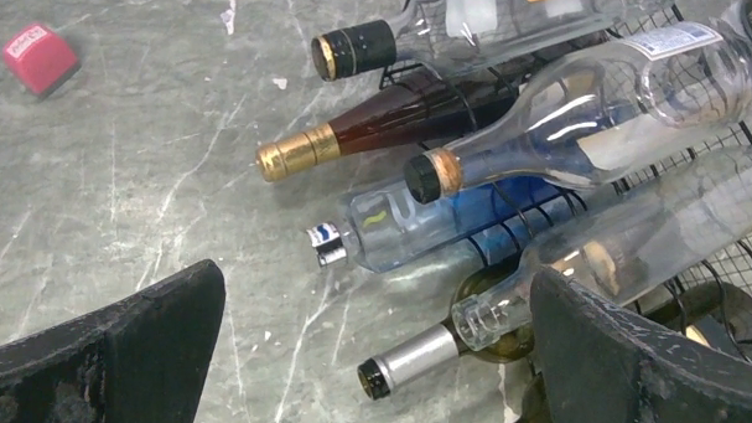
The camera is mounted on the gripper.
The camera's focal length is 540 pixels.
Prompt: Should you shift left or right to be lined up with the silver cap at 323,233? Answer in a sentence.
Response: That's left.

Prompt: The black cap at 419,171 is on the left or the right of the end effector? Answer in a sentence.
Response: That's right.

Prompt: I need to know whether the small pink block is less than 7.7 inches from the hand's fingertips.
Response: no

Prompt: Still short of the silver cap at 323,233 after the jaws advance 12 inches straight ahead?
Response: no

